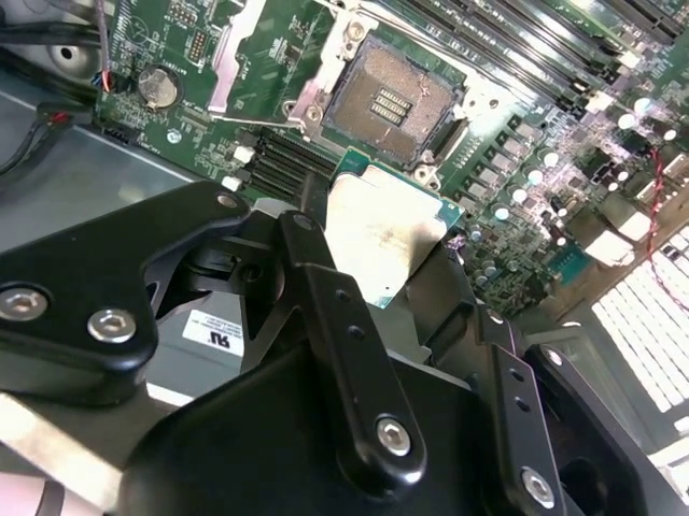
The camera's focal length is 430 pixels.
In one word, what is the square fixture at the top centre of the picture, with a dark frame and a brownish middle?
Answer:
Socket
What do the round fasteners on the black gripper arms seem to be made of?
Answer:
They seem to be made of shiny metal.
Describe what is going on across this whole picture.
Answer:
A black robotic gripper is holding a flat, square processor with a metallic top near an open socket on a green circuit board. The board sits inside a metal computer case, with memory slots, small components and wires around it.
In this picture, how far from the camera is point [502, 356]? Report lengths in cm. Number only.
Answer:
9.6
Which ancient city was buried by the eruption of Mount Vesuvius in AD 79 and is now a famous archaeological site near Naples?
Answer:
The city was Pompeii.
